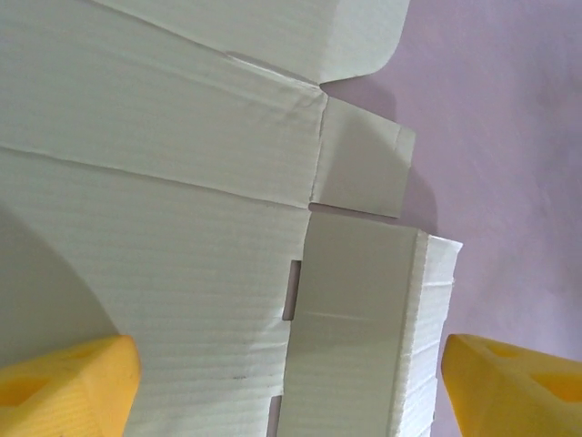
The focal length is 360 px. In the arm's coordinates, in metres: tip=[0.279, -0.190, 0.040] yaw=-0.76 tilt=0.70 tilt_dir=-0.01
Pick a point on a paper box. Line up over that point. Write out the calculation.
Paper box: pixel (173, 134)
Where the gripper would land: (250, 332)
Gap right in the image: about -0.023 m
Gap up in the image: about 0.059 m
Image right, in the arm's axes = (cos(yaw), sin(yaw)) = (cos(-0.76), sin(-0.76)) = (0.725, -0.689)
Image up, in the arm's axes = (-sin(yaw), cos(yaw)) = (0.689, 0.725)
Move = gap right * image right + gap up * image up = -0.023 * (0.725, -0.689) + 0.059 * (0.689, 0.725) = (0.024, 0.059) m
Goal = tip + move = (0.279, -0.190) + (0.024, 0.059) = (0.303, -0.131) m
Distance to move = sqrt(0.024^2 + 0.059^2) = 0.064 m
Lined up before the move (within 0.02 m)? 0.064 >= 0.02, so no
